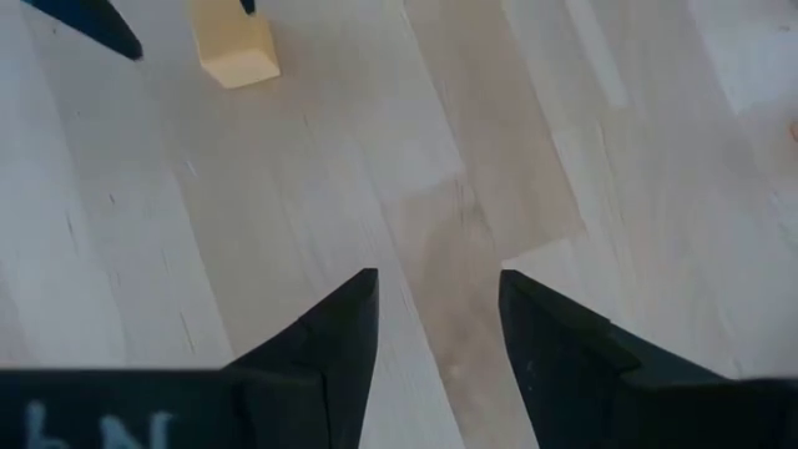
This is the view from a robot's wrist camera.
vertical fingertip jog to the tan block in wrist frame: 69 mm up
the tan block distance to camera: 182 mm
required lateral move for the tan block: left
